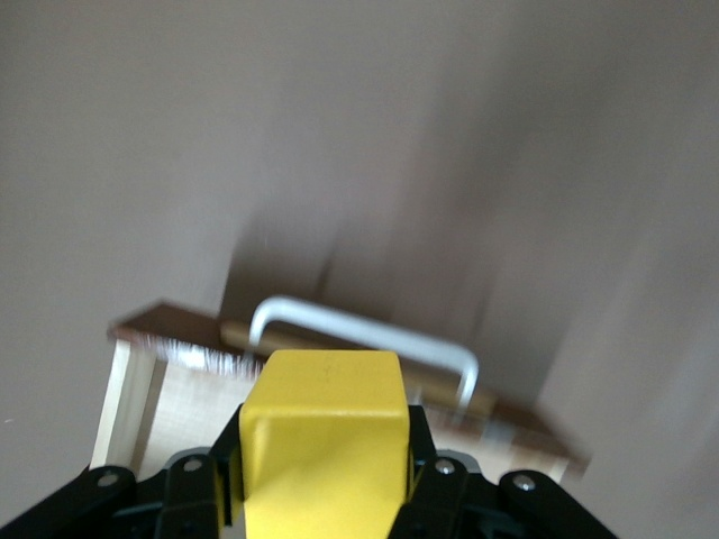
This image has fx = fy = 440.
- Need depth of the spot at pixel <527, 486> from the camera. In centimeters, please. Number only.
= 10.5
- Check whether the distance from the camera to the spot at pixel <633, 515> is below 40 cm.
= No.
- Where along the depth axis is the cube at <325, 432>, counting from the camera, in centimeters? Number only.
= 13.3
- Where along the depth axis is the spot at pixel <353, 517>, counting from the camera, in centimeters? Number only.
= 13.7
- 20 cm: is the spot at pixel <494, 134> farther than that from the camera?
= Yes.
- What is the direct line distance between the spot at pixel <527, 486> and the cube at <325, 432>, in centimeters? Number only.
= 5.9
